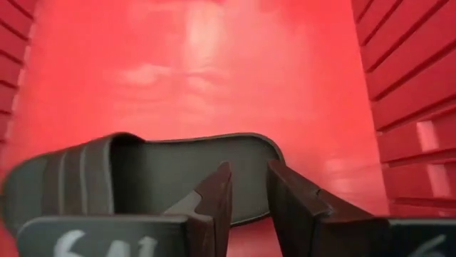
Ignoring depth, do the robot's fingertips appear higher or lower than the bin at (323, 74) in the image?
lower
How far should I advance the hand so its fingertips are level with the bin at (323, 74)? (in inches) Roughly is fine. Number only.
6
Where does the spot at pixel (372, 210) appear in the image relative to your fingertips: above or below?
below
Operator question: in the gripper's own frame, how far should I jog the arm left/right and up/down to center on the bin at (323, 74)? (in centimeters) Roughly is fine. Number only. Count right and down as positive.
[9, -3]
